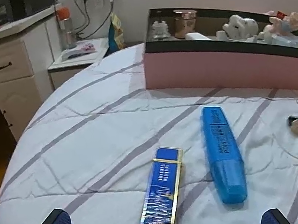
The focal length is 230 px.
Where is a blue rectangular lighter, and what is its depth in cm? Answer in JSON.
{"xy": [160, 199], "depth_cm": 13.8}
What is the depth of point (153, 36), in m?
0.296
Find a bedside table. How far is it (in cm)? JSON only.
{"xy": [77, 60], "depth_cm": 104.5}
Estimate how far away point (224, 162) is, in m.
0.157
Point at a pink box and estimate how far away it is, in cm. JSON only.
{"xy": [240, 71], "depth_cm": 25.0}
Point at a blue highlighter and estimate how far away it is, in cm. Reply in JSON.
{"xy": [223, 154], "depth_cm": 16.3}
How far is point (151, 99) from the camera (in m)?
0.242
